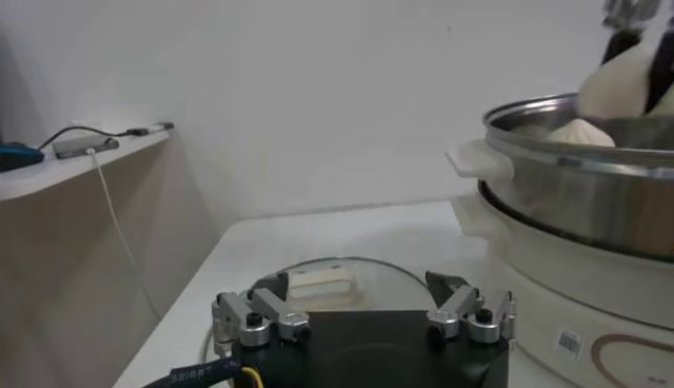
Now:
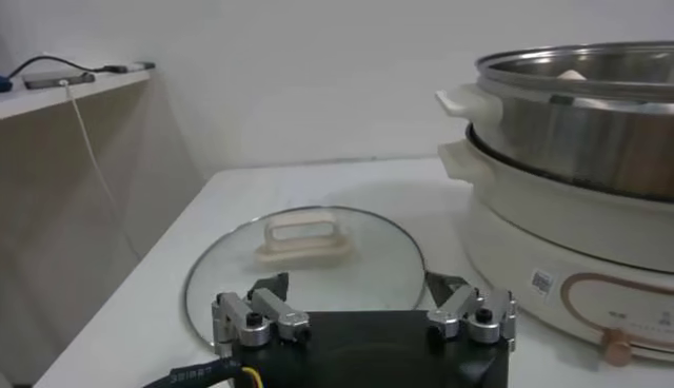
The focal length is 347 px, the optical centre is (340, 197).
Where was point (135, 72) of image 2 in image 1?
[155, 133]
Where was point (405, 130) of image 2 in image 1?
[417, 174]
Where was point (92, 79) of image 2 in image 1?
[116, 145]
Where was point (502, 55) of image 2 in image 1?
[509, 106]
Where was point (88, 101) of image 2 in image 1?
[112, 165]
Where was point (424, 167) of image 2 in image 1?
[438, 210]
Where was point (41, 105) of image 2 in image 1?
[70, 175]
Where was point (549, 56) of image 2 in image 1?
[555, 104]
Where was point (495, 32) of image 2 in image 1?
[498, 77]
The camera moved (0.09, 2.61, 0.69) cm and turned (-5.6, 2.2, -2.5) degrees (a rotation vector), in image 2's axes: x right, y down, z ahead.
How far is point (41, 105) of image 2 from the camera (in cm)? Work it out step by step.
Match in image 1: (70, 175)
Lens distortion: small
With the camera's turn undone = (70, 175) rotated by (5.6, -2.2, 2.5) degrees = (46, 127)
Shift in y = 127 - 105 = 22 px
Pixels from centre = 127 - 197 = -70 px
Depth = (focal length · move down - pixels from centre · move ahead) / shift = (347 · 2.61 - (-70) · 0.69) / 22 = (905.67 - (-48.3)) / 22 = 953.97 / 22 = 43.4 cm
